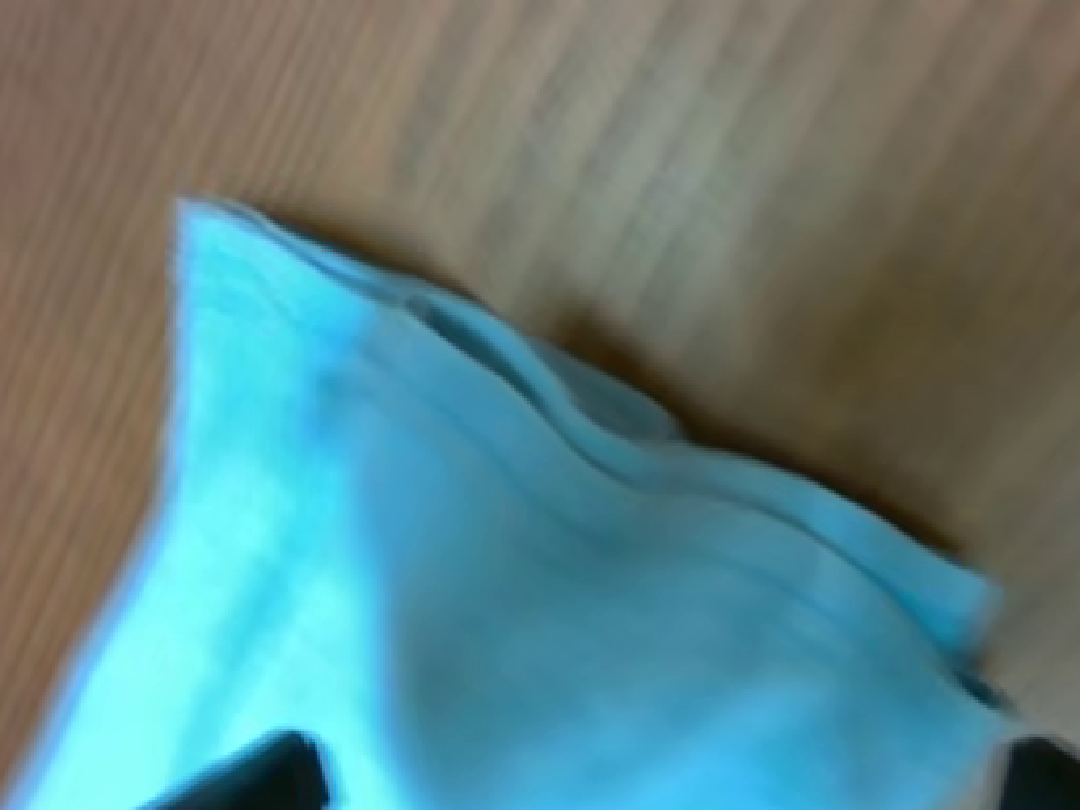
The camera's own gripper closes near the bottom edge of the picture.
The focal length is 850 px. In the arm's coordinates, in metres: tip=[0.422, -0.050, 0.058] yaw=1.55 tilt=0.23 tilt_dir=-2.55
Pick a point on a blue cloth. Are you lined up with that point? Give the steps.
Blue cloth: at (601, 640)
Where the gripper would land: (706, 584)
Offset right in the image ≈ -0.019 m
Offset up in the image ≈ -0.012 m
Image right, in the arm's axes = (cos(yaw), sin(yaw)) = (cos(1.55), sin(1.55)) = (0.021, 1.000)
Image up, in the arm's axes = (-sin(yaw), cos(yaw)) = (-1.000, 0.021)
Move = offset right · image right + offset up · image up = -0.019 · (0.021, 1.000) + (-0.012) · (-1.000, 0.021) = (0.012, -0.019) m
New position = tip + move = (0.422, -0.050) + (0.012, -0.019) = (0.434, -0.069) m
Distance to move = √(0.012² + (-0.019)²) = 0.022 m
Lined up (within 0.02 m)? 0.022 ≥ 0.02, so no
